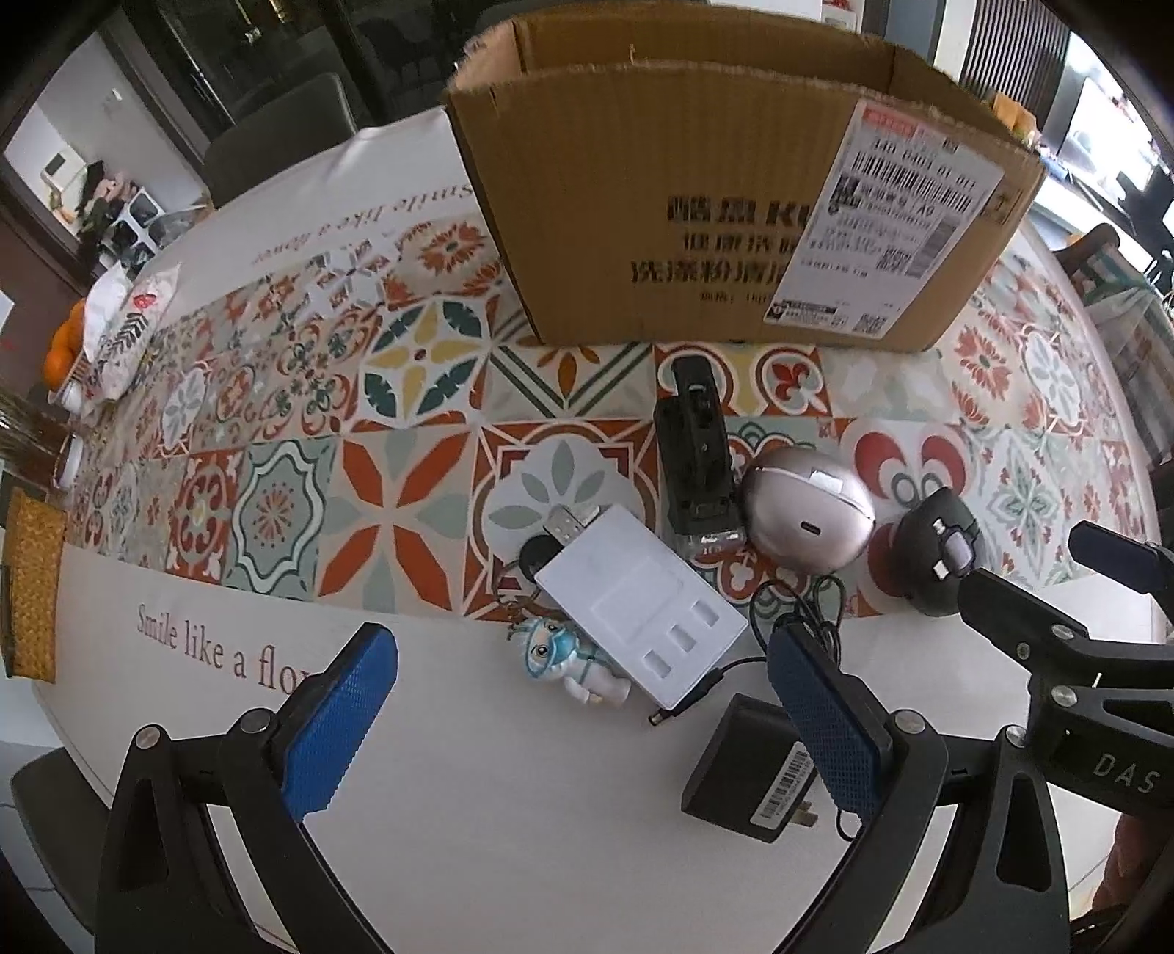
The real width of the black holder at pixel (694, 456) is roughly 30 millimetres.
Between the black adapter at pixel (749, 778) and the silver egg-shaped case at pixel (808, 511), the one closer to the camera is the black adapter.
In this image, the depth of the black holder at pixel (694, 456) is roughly 175 millimetres.
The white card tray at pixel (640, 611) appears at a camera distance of 167 millimetres.
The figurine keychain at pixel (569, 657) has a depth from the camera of 162 millimetres.
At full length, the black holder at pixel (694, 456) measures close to 78 millimetres.
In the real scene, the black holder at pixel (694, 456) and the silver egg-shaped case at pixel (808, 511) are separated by 51 millimetres, point to point.
